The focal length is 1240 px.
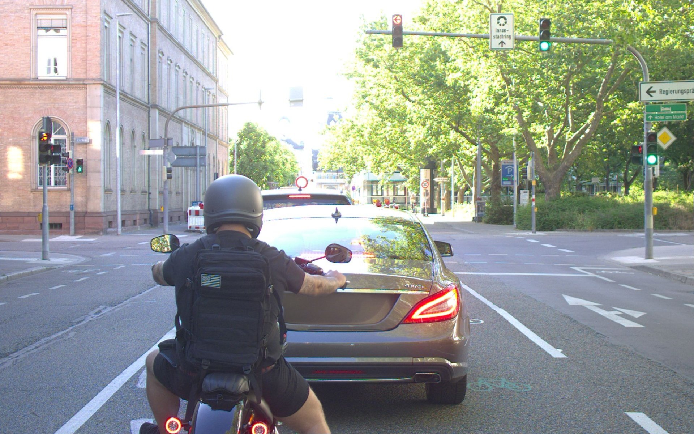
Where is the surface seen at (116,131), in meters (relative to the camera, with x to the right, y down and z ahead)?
(-9.28, -3.30, 50.47)

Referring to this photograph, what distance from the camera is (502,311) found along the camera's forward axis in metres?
16.5

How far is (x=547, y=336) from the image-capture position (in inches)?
536

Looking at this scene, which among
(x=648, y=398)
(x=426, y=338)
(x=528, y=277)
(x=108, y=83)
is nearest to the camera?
(x=426, y=338)

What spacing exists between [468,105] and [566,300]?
51888 mm

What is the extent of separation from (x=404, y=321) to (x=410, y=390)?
0.47m

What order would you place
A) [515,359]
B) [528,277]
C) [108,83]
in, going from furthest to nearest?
1. [108,83]
2. [528,277]
3. [515,359]

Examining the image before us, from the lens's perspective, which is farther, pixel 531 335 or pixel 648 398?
pixel 531 335

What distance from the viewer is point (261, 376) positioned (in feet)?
16.2

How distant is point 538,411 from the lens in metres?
8.91

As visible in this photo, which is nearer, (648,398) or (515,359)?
(648,398)

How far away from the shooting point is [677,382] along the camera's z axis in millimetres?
10304

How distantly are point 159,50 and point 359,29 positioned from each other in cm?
1878

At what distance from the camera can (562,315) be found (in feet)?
52.8

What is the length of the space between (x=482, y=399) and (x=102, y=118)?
4067cm

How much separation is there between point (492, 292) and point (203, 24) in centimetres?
5892

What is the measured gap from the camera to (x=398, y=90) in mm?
75468

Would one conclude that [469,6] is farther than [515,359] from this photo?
Yes

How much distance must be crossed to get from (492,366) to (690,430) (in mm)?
3052

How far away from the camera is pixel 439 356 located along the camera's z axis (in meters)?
7.92

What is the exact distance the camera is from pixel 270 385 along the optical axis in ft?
16.7

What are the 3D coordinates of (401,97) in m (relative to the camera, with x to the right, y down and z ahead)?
(3.55, -7.08, 76.81)

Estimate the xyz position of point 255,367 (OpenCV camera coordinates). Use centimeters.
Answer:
(-35, 61, 491)
